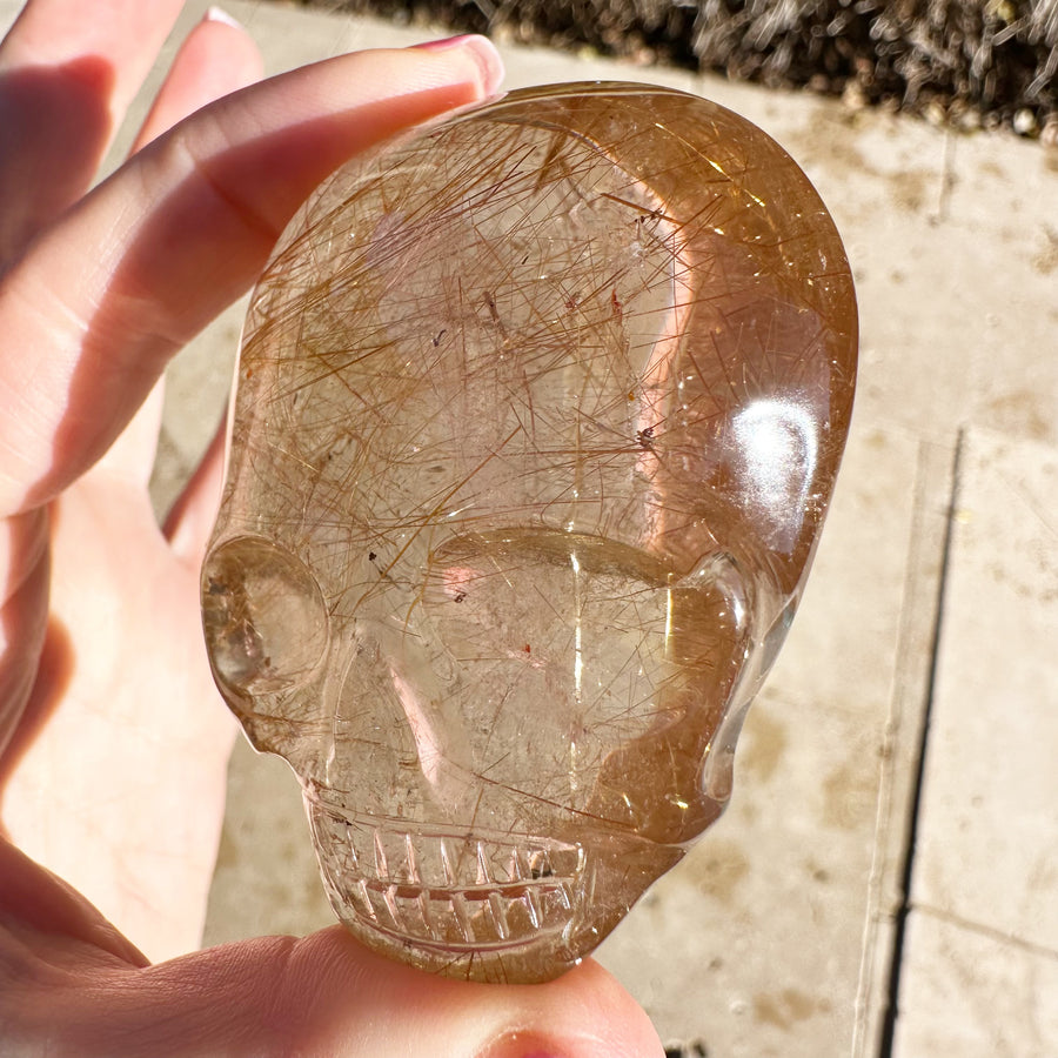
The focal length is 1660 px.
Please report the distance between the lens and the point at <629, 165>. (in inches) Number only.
6.4
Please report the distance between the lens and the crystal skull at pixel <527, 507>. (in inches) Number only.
6.1
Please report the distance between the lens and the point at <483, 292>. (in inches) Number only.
6.2
